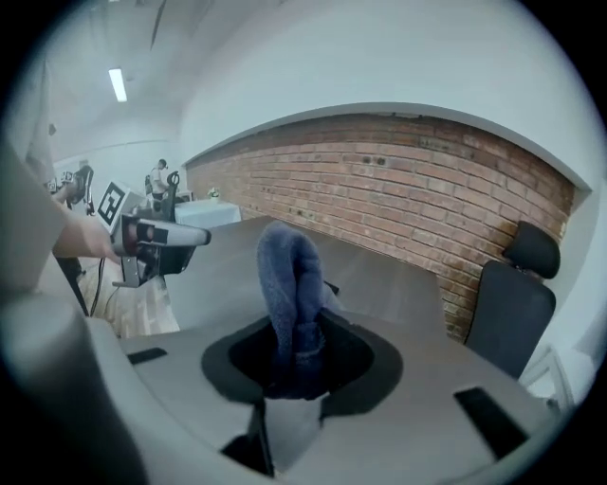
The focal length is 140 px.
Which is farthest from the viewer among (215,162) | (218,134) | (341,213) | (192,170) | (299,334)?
(192,170)

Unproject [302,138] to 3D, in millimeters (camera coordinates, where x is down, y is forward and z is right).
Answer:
(-636, 792, -4)

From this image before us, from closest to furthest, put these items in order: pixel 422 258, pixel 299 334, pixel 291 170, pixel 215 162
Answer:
pixel 299 334 < pixel 422 258 < pixel 291 170 < pixel 215 162

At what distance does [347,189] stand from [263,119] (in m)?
0.73

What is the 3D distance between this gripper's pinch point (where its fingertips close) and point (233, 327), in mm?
289

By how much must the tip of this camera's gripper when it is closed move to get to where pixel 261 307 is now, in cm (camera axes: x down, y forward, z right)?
(13.0, 25.2, -10.5)

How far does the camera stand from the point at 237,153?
1.26 meters

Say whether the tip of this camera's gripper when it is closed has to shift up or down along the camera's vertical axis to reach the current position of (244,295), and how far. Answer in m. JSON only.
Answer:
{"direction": "down", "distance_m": 0.110}

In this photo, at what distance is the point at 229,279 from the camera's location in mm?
440

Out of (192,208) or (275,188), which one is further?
(192,208)

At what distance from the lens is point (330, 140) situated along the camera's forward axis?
0.69 meters

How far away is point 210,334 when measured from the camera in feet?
0.85

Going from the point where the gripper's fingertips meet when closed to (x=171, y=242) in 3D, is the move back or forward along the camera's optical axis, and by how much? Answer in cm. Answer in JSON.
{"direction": "forward", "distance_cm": 5.0}

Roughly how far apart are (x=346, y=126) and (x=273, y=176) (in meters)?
0.62

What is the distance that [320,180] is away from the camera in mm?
807

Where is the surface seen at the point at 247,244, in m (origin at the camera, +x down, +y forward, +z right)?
(0.025, 0.672, -0.271)

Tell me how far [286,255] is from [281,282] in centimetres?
1.9

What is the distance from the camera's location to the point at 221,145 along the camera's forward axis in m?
1.34

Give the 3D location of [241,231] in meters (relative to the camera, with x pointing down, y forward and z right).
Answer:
(-0.049, 0.816, -0.366)

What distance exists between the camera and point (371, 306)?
0.38 meters

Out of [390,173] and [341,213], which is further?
[341,213]

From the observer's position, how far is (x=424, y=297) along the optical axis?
1.318 ft

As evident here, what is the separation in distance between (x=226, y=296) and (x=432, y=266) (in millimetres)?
863

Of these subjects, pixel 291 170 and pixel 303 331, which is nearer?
pixel 303 331

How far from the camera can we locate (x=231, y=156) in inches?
52.45

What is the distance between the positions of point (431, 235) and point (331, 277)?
1.656 ft

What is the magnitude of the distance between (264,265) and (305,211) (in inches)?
34.19
